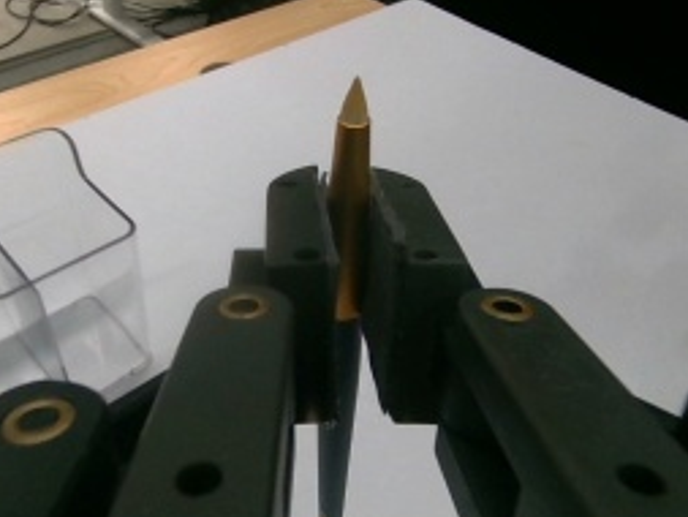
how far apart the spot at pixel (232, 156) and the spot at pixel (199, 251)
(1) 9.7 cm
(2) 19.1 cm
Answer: 1
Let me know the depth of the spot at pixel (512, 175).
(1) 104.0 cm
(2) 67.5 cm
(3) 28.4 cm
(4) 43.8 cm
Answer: 4
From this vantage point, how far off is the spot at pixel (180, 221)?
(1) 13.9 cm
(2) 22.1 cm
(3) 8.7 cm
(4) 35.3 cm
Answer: 4
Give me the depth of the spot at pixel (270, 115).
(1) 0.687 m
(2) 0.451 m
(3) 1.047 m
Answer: 2
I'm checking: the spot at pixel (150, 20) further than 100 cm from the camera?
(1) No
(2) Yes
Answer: 2
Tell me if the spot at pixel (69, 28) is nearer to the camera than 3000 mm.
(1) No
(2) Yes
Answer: 2
